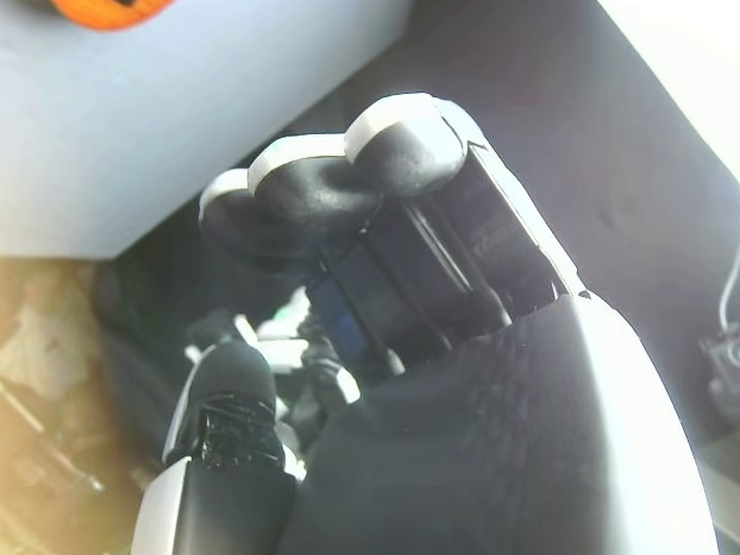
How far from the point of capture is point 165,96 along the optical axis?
38.9cm

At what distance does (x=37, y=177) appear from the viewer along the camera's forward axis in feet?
1.17

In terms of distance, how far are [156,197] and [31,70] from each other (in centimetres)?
27.4

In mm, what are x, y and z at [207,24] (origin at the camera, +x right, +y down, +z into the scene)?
(-140, -220, 347)

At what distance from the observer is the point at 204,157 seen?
53.5 centimetres

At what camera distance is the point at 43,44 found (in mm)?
261

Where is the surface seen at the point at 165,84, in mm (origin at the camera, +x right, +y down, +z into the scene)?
(-190, -180, 375)

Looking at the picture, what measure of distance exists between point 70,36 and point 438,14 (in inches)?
19.24

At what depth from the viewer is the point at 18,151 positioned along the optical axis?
12.55 inches

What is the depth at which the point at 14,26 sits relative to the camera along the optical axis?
9.42 inches

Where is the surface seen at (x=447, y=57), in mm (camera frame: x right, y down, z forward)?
(120, -339, 596)

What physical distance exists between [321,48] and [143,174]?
0.881 feet

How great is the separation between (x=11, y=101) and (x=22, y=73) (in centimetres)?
2.5

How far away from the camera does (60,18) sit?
0.830 ft

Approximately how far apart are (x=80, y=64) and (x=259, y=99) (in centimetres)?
24.0

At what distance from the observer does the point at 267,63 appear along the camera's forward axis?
45.4 cm

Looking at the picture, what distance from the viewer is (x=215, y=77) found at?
41.6 cm
